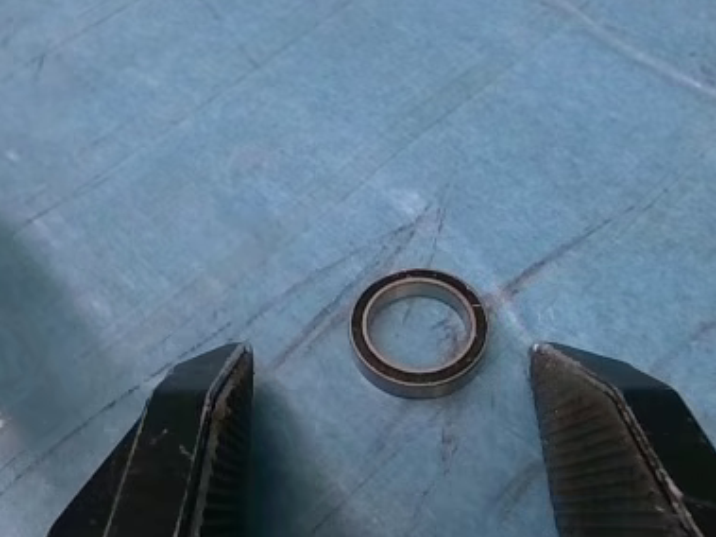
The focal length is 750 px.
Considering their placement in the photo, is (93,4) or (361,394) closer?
(361,394)

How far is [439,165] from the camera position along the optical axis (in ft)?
0.446

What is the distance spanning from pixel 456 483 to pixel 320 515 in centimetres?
1.9

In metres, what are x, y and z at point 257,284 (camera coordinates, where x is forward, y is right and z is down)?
(0.122, -0.016, 0.003)

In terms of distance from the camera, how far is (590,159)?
13.5cm

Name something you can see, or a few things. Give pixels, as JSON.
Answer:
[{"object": "tiny loose ring", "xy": [420, 333]}]

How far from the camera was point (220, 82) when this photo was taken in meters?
0.152

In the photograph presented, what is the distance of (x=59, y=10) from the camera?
0.558 feet

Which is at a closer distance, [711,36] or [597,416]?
[597,416]

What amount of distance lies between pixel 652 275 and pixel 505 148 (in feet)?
0.114

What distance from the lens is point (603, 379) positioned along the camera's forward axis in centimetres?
8.9

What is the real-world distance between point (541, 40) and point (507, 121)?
0.024 meters

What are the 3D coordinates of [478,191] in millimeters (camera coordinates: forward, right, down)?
(132, 21, -13)

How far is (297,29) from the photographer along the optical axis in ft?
0.528

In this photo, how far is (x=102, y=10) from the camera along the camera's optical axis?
0.554 ft

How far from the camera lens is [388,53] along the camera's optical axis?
0.155 meters

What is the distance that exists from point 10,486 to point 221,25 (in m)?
0.105

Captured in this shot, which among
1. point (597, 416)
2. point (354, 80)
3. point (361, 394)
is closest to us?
point (597, 416)
